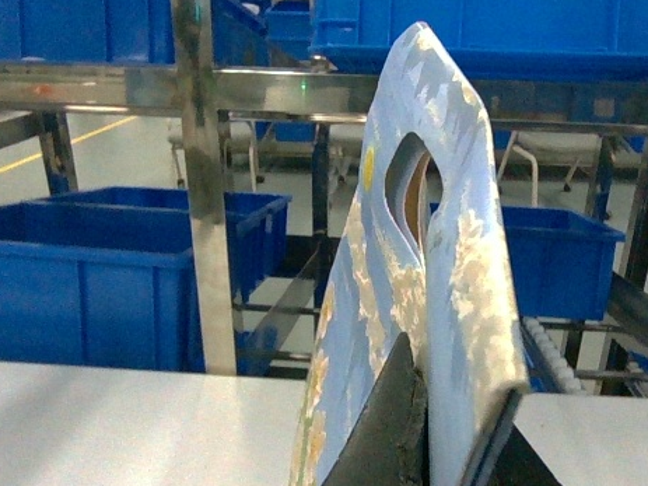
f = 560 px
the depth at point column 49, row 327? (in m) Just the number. 0.775
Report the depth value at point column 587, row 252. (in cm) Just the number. 100.5
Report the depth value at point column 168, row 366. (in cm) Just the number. 76.2
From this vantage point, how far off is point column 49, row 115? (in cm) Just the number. 140.3
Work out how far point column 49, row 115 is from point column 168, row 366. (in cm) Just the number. 91.7
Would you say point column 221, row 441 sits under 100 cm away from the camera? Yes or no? yes
